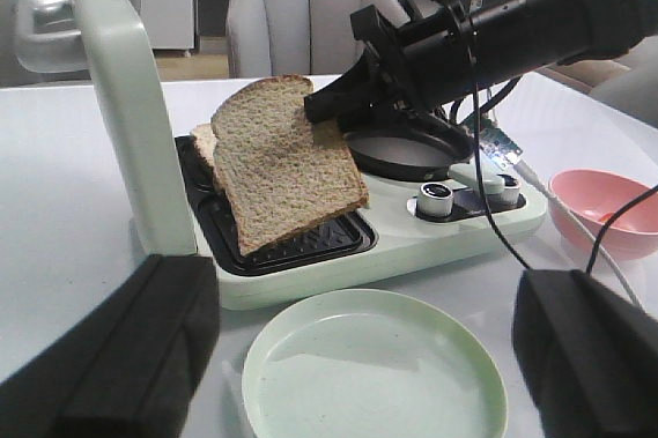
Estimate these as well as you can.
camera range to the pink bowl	659 mm
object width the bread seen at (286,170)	101 mm
